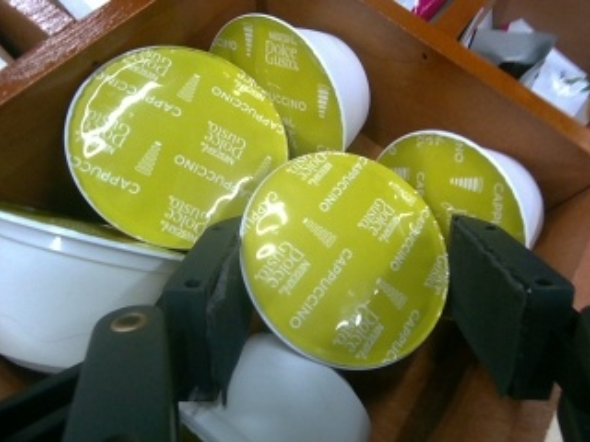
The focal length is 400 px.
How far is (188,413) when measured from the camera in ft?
0.206

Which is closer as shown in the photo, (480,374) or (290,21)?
(480,374)

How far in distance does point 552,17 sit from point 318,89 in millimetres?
98

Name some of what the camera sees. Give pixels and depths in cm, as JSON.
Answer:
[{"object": "yellow-green foil lid", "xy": [342, 258], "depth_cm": 8.0}]

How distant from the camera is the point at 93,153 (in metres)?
0.094

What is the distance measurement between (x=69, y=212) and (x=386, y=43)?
0.102m

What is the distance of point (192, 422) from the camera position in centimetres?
6.5

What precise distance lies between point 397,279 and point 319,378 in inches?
1.02

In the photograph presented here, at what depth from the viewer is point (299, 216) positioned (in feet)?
0.268

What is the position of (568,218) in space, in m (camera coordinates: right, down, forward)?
(0.075, -0.001, 0.106)

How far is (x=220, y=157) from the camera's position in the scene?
10.3 cm

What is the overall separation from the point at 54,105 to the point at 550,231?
132mm

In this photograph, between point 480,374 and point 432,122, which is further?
point 432,122

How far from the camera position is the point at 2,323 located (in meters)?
0.077

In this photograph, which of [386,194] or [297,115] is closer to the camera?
[386,194]

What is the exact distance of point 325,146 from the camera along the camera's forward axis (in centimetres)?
11.0

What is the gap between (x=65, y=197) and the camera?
0.111m

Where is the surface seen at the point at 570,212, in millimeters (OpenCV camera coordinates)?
(76, -2, 107)
